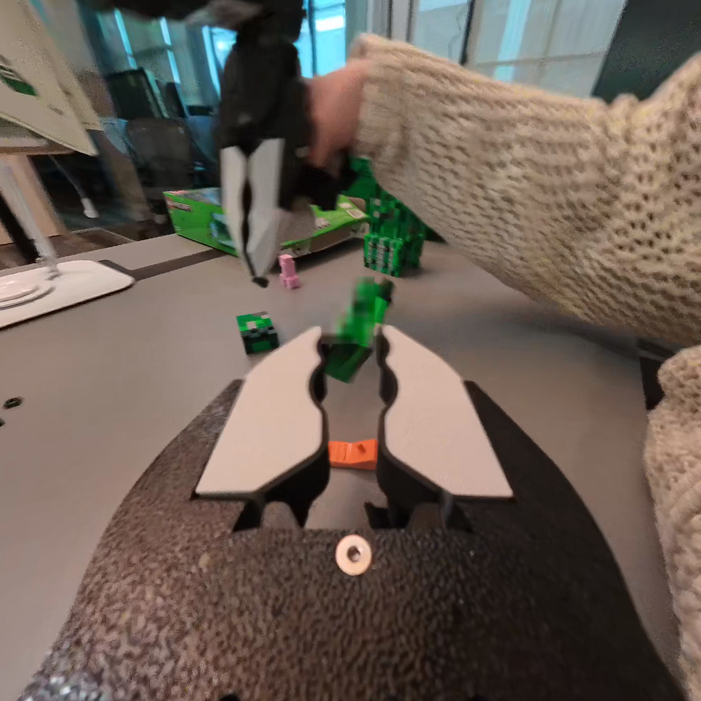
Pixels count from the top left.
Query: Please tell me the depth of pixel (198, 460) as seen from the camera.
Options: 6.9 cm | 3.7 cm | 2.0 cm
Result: 6.9 cm
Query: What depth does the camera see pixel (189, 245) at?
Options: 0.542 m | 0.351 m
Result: 0.542 m
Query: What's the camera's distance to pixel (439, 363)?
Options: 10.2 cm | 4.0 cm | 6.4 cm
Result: 10.2 cm
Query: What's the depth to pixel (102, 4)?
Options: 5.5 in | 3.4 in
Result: 5.5 in
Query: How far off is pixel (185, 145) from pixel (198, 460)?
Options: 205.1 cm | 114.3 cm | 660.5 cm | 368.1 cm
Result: 368.1 cm
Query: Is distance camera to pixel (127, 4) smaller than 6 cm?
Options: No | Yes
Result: No
